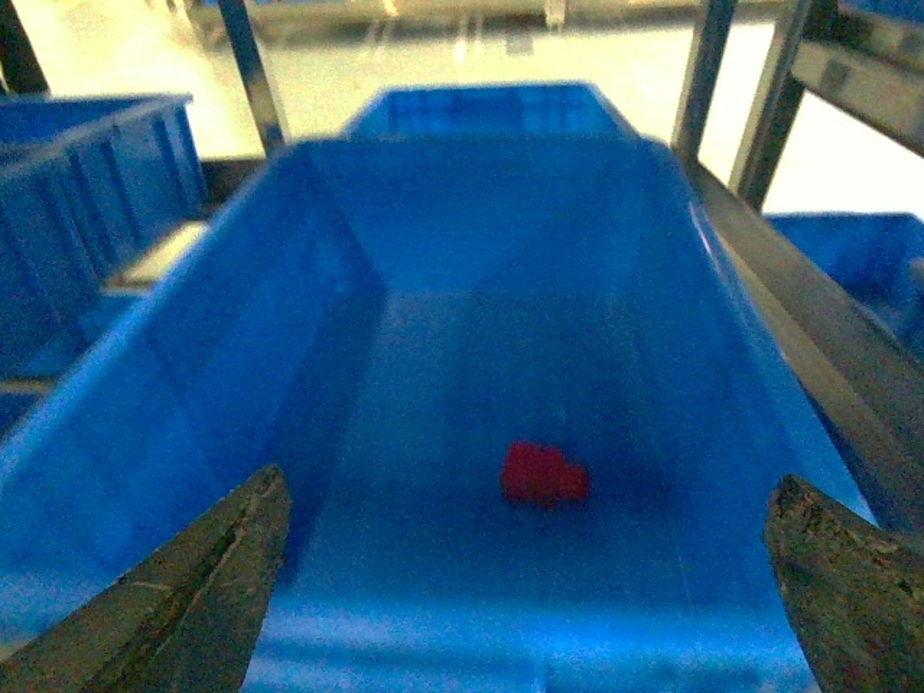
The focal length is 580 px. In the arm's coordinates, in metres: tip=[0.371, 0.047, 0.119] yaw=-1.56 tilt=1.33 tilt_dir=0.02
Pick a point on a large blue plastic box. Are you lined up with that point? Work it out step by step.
Large blue plastic box: pixel (188, 361)
Spot straight below the gripper: (516, 674)
Gap right in the image ≈ -0.179 m
Gap up in the image ≈ 0.180 m
Image right, in the arm's axes = (cos(yaw), sin(yaw)) = (cos(-1.56), sin(-1.56)) = (0.011, -1.000)
Image up, in the arm's axes = (-sin(yaw), cos(yaw)) = (1.000, 0.011)
Move = gap right · image right + gap up · image up = -0.179 · (0.011, -1.000) + 0.180 · (1.000, 0.011) = (0.178, 0.181) m
New position = tip + move = (0.371, 0.047) + (0.178, 0.181) = (0.549, 0.228) m
Distance to move = √(0.178² + 0.181²) = 0.254 m
Lined up (within 0.02 m)? 0.254 ≥ 0.02, so no
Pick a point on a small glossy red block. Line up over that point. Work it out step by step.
Small glossy red block: pixel (546, 474)
Spot straight below the gripper: (516, 674)
Gap right in the image ≈ 0.029 m
Gap up in the image ≈ 0.177 m
Image right, in the arm's axes = (cos(yaw), sin(yaw)) = (cos(-1.56), sin(-1.56)) = (0.011, -1.000)
Image up, in the arm's axes = (-sin(yaw), cos(yaw)) = (1.000, 0.011)
Move = gap right · image right + gap up · image up = 0.029 · (0.011, -1.000) + 0.177 · (1.000, 0.011) = (0.177, -0.027) m
New position = tip + move = (0.371, 0.047) + (0.177, -0.027) = (0.548, 0.020) m
Distance to move = √(0.177² + (-0.027)²) = 0.179 m
Lined up already (within 0.02 m)? 0.179 ≥ 0.02, so no
